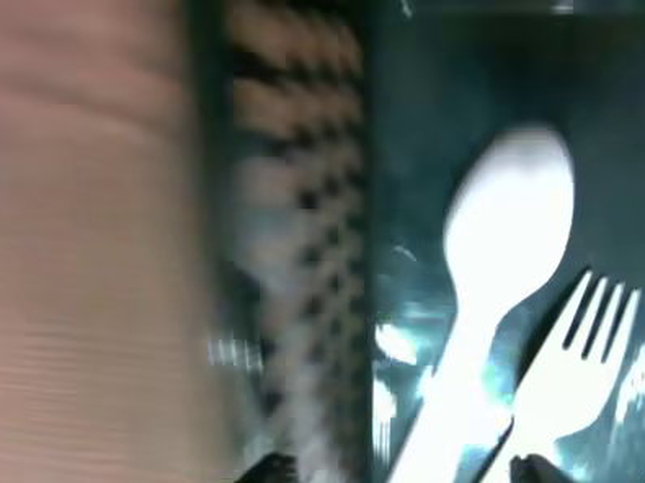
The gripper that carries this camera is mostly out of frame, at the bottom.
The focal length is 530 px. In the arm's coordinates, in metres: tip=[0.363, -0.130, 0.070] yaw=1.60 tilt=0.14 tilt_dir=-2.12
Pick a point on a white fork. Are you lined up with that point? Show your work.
White fork: pixel (572, 367)
Spot straight below the gripper: (423, 304)
Offset right in the picture ≈ 0.048 m
Offset up in the picture ≈ -0.019 m
Picture right, in the arm's axes = (cos(yaw), sin(yaw)) = (cos(1.60), sin(1.60)) = (-0.029, 1.000)
Picture up, in the arm's axes = (-sin(yaw), cos(yaw)) = (-1.000, -0.029)
Move = offset right × picture right + offset up × picture up = 0.048 × (-0.029, 1.000) + (-0.019) × (-1.000, -0.029) = (0.018, 0.049) m
Goal = tip + move = (0.363, -0.130) + (0.018, 0.049) = (0.381, -0.081) m
Length of the move = √(0.018² + 0.049²) = 0.052 m
Lined up (within 0.02 m)? 0.052 ≥ 0.02, so no
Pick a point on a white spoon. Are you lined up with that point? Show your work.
White spoon: pixel (497, 279)
Spot straight below the gripper: (423, 304)
Offset right in the picture ≈ 0.022 m
Offset up in the picture ≈ 0.010 m
Picture right, in the arm's axes = (cos(yaw), sin(yaw)) = (cos(1.60), sin(1.60)) = (-0.029, 1.000)
Picture up, in the arm's axes = (-sin(yaw), cos(yaw)) = (-1.000, -0.029)
Move = offset right × picture right + offset up × picture up = 0.022 × (-0.029, 1.000) + 0.010 × (-1.000, -0.029) = (-0.011, 0.022) m
Goal = tip + move = (0.363, -0.130) + (-0.011, 0.022) = (0.352, -0.108) m
Length of the move = √((-0.011)² + 0.022²) = 0.025 m
Lined up (within 0.02 m)? 0.025 ≥ 0.02, so no
